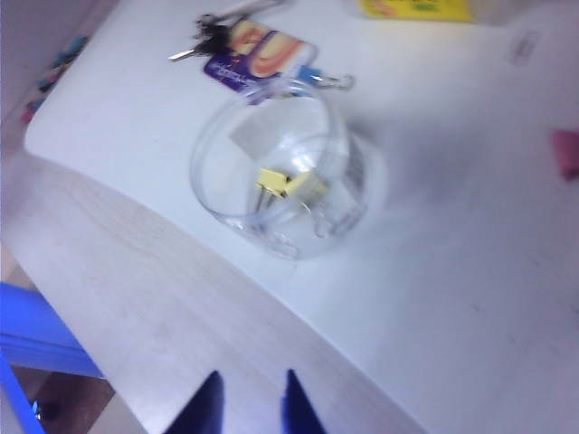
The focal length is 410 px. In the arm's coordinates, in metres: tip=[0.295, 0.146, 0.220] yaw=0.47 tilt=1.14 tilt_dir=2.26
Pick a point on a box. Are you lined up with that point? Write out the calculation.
Box: pixel (357, 180)
Where the gripper would land if lowered vertically: (400, 426)
Error right in the picture ≈ -0.010 m
Error up in the picture ≈ 0.149 m
Picture right, in the arm's axes = (cos(yaw), sin(yaw)) = (cos(0.47), sin(0.47)) = (0.892, 0.453)
Picture up, in the arm's axes = (-sin(yaw), cos(yaw)) = (-0.453, 0.892)
Move = error right × picture right + error up × picture up = -0.010 × (0.892, 0.453) + 0.149 × (-0.453, 0.892) = (-0.076, 0.128) m
Target = tip + move = (0.295, 0.146) + (-0.076, 0.128) = (0.219, 0.274) m
Length of the move = √((-0.076)² + 0.128²) = 0.149 m
Lined up (within 0.02 m)? 0.149 ≥ 0.02, so no
